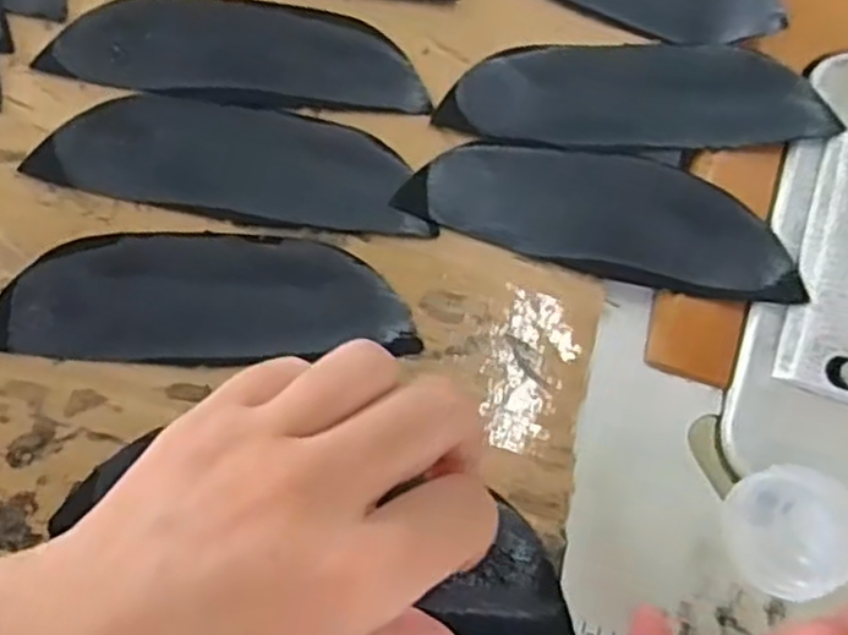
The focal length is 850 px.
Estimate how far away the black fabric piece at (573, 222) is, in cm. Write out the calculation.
Opposite edges: (396, 193), (802, 282)
True size ≈ 15.9 cm
Apparent size = sqrt((802 - 396)^2 + (282 - 193)^2) = 416 px
Depth = focal length * true size / apparent size = 850 * 15.9 / 416 = 32.5 cm
